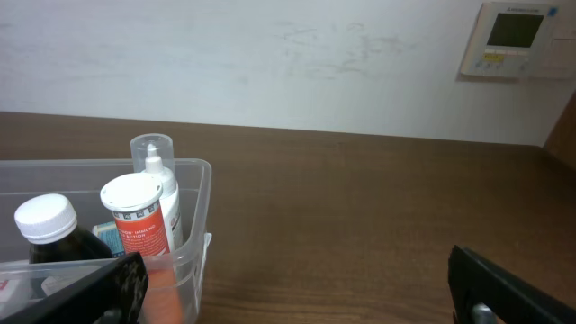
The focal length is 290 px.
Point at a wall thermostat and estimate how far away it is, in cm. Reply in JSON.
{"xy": [510, 39], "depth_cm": 51.0}
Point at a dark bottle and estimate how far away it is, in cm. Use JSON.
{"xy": [63, 242], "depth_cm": 19.7}
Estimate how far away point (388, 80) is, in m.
0.567
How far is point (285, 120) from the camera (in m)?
0.615
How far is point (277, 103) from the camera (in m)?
0.598
